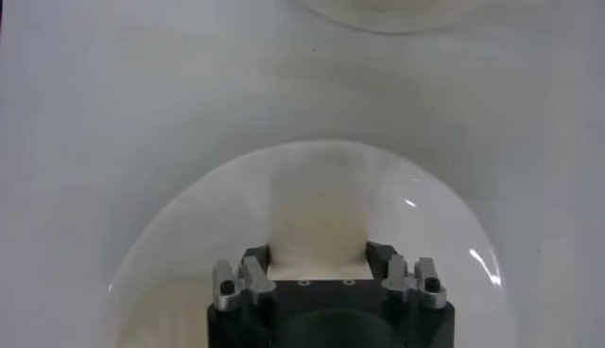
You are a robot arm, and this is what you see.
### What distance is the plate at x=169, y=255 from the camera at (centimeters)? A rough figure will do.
22 centimeters

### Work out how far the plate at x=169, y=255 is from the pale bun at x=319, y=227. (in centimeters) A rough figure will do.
11 centimeters

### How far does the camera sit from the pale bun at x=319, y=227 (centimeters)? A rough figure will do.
24 centimeters

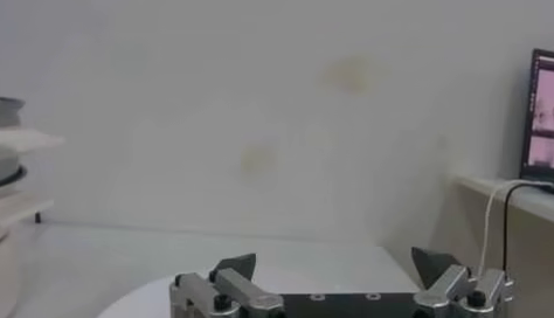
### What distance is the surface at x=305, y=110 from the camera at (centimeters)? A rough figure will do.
71 centimeters

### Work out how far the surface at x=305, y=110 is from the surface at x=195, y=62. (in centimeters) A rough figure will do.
21 centimeters

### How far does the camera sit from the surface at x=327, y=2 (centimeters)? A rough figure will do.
69 centimeters

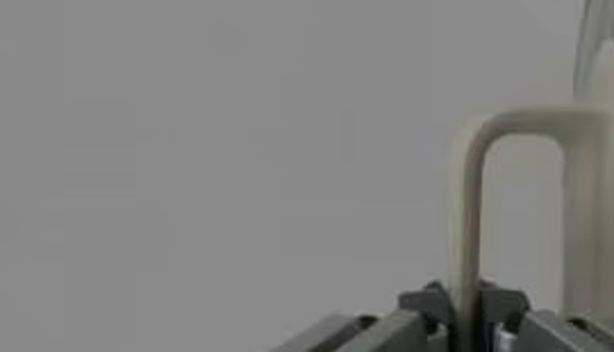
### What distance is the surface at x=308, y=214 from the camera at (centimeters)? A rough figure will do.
53 centimeters

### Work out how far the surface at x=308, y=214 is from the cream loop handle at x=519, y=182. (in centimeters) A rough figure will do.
15 centimeters

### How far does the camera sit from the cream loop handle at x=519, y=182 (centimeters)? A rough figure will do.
52 centimeters

